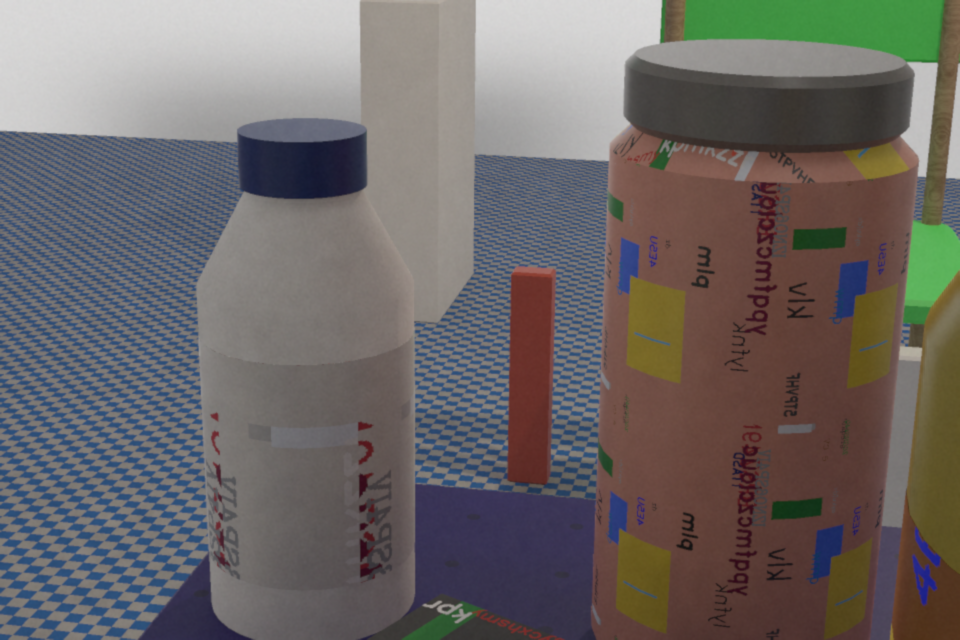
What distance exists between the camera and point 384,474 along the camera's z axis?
35.5 centimetres

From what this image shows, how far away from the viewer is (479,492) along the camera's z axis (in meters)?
0.445

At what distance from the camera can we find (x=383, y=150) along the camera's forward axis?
3071mm

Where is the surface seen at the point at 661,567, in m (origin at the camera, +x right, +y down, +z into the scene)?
(0.039, 0.054, 0.326)

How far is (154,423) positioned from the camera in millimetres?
2614

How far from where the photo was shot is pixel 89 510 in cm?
227.5

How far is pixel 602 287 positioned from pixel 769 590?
312.7 centimetres

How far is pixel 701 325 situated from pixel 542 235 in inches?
141.07

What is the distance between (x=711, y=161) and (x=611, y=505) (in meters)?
0.084

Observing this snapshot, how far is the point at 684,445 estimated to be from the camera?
0.315 m

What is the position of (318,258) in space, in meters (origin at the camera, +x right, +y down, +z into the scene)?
(-0.036, -0.014, 0.337)

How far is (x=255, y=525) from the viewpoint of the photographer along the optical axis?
35.2 centimetres

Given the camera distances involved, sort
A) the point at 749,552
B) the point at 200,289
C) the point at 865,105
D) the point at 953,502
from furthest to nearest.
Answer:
the point at 200,289, the point at 749,552, the point at 865,105, the point at 953,502

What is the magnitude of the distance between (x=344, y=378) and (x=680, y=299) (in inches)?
3.22

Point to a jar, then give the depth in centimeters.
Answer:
[750, 339], 30.3 centimeters

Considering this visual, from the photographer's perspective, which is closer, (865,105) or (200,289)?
(865,105)

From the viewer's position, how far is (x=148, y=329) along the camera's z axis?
10.198 feet

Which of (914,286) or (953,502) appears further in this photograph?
(914,286)
